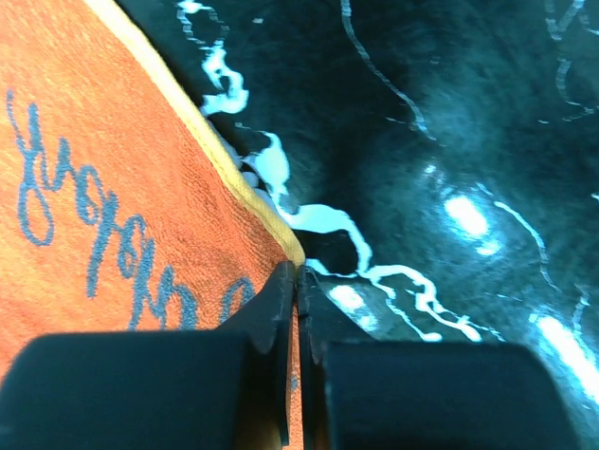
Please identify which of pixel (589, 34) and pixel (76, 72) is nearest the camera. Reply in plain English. Should be pixel (589, 34).
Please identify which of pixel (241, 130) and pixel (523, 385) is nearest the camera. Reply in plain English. Should be pixel (523, 385).
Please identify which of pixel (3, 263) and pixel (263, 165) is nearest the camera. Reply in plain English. Should be pixel (263, 165).
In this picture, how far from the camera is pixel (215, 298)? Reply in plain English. 0.157 meters.
